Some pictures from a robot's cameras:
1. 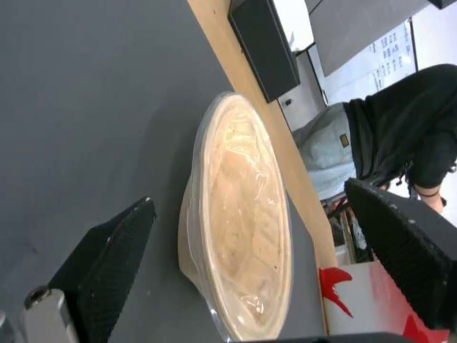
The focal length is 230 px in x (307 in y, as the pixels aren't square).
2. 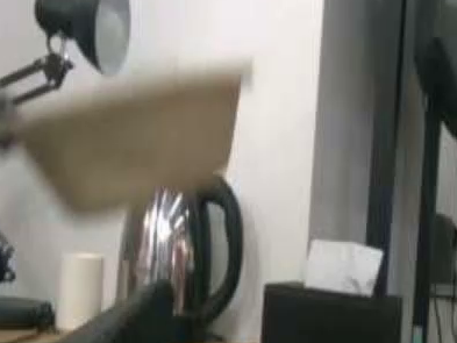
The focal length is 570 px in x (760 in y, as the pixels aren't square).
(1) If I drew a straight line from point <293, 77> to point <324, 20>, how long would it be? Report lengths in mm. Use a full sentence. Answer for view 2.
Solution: The distance of point <293, 77> from point <324, 20> is about 90 mm.
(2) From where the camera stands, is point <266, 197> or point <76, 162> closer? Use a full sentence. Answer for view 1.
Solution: Between point <266, 197> and point <76, 162>, the lens is nearest to point <76, 162>.
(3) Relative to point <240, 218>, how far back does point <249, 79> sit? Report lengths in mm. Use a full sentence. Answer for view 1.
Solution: The depth of point <249, 79> exceeds that of point <240, 218> by 267 mm.
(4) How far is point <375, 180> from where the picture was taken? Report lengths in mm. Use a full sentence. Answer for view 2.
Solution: Point <375, 180> sits 1012 mm from the camera.
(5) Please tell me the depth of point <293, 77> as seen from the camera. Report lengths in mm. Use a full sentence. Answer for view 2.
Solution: Point <293, 77> has a depth from the camera of 983 mm.
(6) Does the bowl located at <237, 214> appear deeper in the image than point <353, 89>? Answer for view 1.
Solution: No
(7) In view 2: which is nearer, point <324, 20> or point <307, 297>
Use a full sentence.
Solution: Between point <324, 20> and point <307, 297>, the one that comes first in depth is point <307, 297>.
